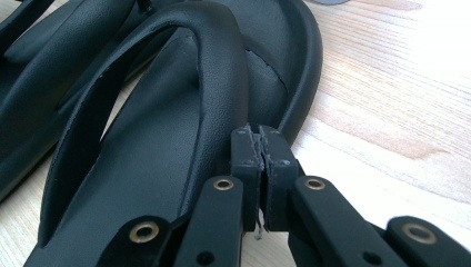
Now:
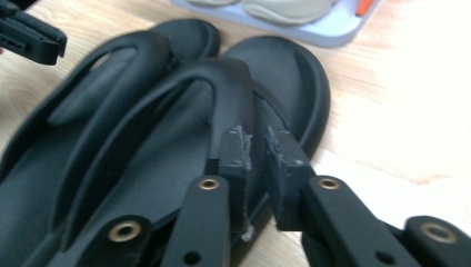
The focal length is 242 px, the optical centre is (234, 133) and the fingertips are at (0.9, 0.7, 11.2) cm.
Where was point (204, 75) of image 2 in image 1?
[185, 20]
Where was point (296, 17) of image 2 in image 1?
out of view
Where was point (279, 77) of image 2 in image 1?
[264, 25]
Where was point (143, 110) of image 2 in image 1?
[113, 68]
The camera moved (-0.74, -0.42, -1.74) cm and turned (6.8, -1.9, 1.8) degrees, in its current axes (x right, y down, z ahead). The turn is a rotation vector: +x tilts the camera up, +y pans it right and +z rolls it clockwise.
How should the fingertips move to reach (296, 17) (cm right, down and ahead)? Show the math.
Same point in image 1: out of view, so can't triangulate
Estimated depth ≈ 20.7 cm
Right of the camera = (x - centre x) · depth / focal length = (296 - 234) · 20.7 / 242 = 5.3 cm
Down from the camera = (y - centre y) · depth / focal length = (17 - 133) · 20.7 / 242 = -9.9 cm
From the fingertips = (right, down, depth) - fingertips = (5.3, -9.9, 20.7) - (0.9, 0.7, 11.2) = (4.4, -10.6, 9.5) cm
Between the fingers? no
